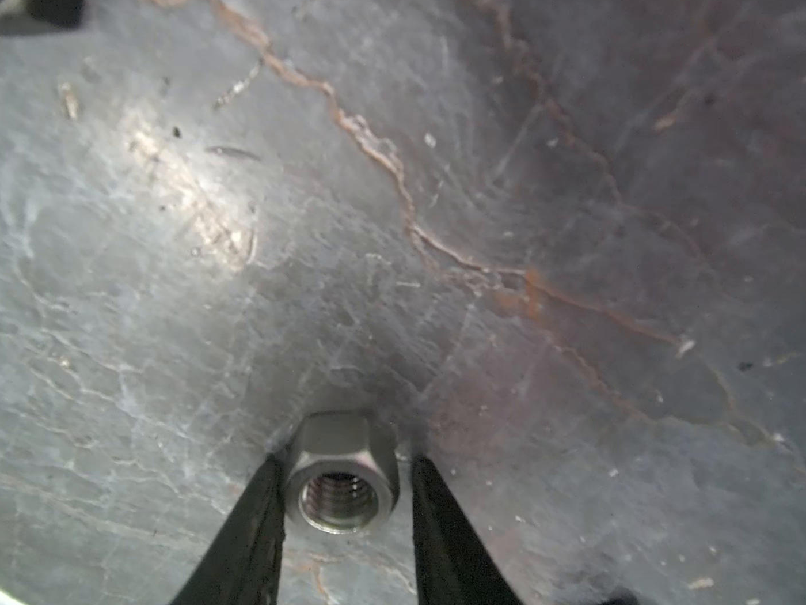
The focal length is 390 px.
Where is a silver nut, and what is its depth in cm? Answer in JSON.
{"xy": [333, 442], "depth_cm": 8.1}
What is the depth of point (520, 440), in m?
0.09
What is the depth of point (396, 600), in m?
0.11
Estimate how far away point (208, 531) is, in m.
0.10
